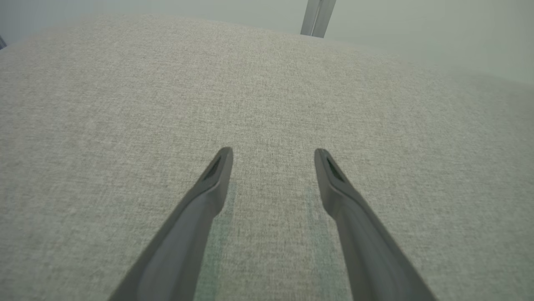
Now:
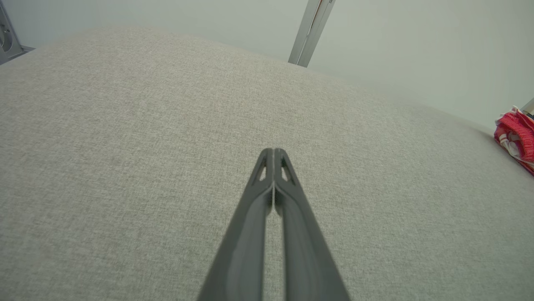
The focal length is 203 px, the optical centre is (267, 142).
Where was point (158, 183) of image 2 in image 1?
[101, 277]
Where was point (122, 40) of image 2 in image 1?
[82, 33]
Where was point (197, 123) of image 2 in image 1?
[171, 147]
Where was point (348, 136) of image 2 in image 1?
[408, 136]
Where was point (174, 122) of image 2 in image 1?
[135, 150]
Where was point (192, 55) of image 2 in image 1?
[172, 40]
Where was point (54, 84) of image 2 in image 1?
out of view
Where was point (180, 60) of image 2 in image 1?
[155, 49]
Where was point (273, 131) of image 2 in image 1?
[294, 143]
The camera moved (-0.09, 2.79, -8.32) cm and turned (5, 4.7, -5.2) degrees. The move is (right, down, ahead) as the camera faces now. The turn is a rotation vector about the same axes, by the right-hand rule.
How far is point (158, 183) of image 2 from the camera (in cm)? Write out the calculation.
Match in image 1: (101, 277)
Lens distortion: too large to triangulate
Depth by eye ≈ 15.6 cm
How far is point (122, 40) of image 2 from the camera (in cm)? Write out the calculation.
Match in image 1: (82, 33)
Lens distortion: too large to triangulate
Depth by eye ≈ 30.4 cm
